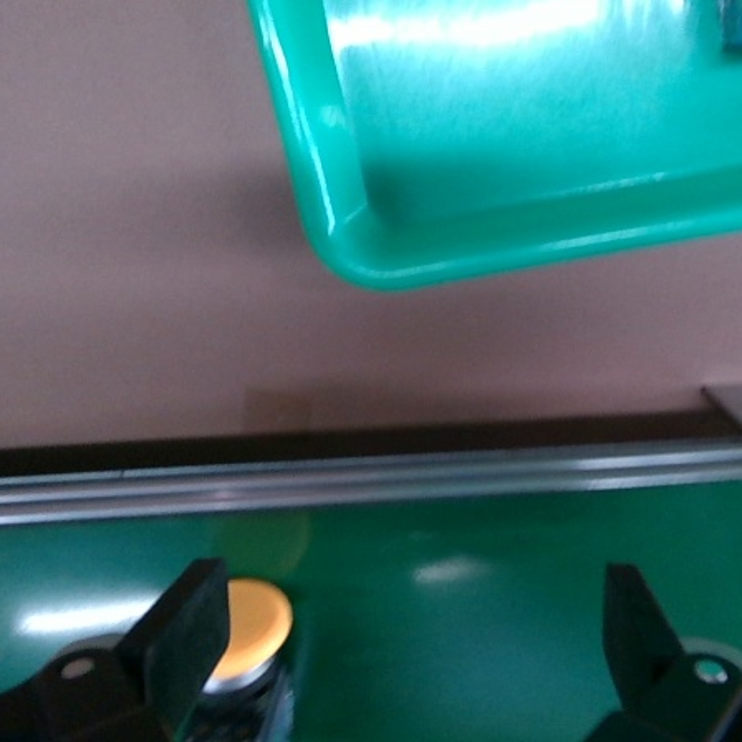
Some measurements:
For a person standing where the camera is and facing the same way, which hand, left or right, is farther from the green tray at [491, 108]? left
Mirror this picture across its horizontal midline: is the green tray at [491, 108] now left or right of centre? right
